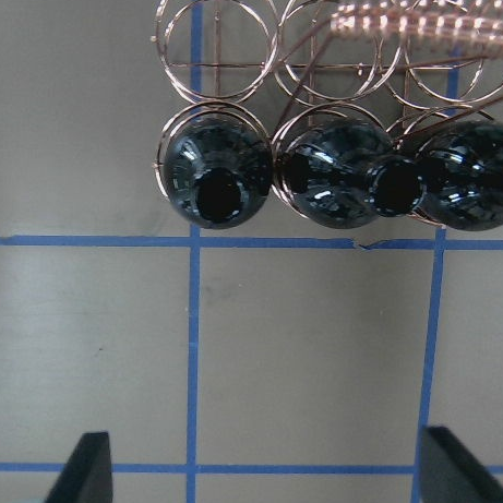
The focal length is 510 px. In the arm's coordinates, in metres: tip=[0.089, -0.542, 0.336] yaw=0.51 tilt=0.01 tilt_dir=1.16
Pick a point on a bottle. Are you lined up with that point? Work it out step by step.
Bottle: pixel (342, 175)
Where the gripper would land: (234, 277)
Gap right in the image: about 0.060 m
Gap up in the image: about 0.088 m
Image right, in the arm's axes = (cos(yaw), sin(yaw)) = (cos(0.51), sin(0.51)) = (0.873, 0.488)
Image up, in the arm's axes = (-sin(yaw), cos(yaw)) = (-0.488, 0.873)
Move = gap right * image right + gap up * image up = 0.060 * (0.873, 0.488) + 0.088 * (-0.488, 0.873) = (0.009, 0.106) m
New position = tip + move = (0.089, -0.542) + (0.009, 0.106) = (0.098, -0.436) m
Length of the move = sqrt(0.009^2 + 0.106^2) = 0.106 m
Lined up (within 0.02 m)? 0.106 >= 0.02, so no
